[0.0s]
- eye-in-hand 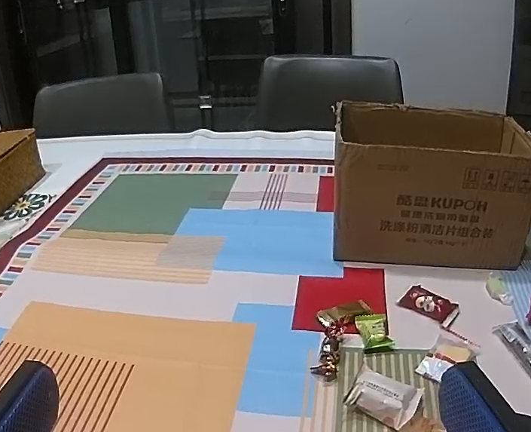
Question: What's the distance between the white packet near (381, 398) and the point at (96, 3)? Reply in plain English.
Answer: About 190.9cm, straight-line.

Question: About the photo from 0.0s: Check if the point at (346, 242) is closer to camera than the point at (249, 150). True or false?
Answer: true

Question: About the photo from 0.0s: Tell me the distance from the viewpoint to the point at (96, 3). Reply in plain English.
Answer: Somewhere near 172.2cm.

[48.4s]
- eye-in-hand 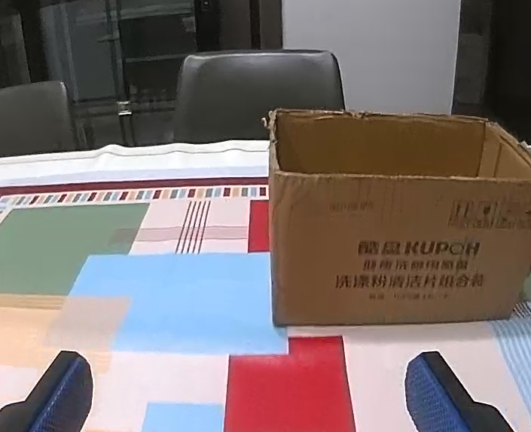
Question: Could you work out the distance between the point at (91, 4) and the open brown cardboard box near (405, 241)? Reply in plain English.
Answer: My estimate is 153.3cm.

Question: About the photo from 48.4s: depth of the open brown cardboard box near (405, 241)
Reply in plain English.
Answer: It's 35.1cm away.

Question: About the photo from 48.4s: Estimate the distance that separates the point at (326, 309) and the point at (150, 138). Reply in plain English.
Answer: 148.1cm

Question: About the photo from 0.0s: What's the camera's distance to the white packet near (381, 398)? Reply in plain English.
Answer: Depth: 33.8cm.

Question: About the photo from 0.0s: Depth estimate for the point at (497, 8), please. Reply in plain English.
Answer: The camera is 137.1cm from the point at (497, 8).

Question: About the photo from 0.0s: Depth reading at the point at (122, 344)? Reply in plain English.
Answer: I'd say 43.9cm.

